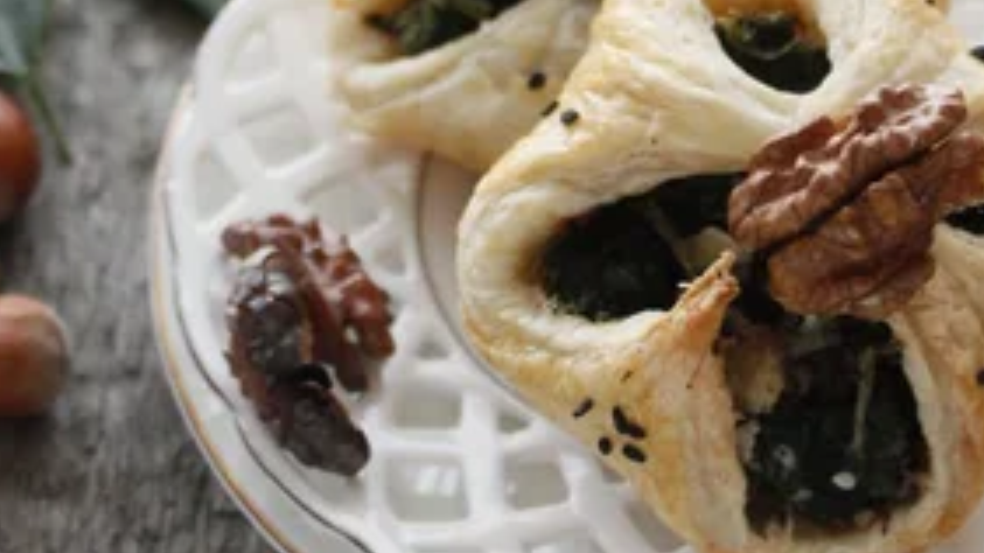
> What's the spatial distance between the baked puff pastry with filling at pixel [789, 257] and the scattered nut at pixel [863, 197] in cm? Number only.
1.4
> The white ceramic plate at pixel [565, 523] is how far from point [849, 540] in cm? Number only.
4.5
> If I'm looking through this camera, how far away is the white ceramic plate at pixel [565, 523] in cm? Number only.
50.3
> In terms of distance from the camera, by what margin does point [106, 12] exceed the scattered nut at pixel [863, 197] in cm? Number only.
13.9
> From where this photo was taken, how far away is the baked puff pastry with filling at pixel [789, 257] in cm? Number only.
47.5
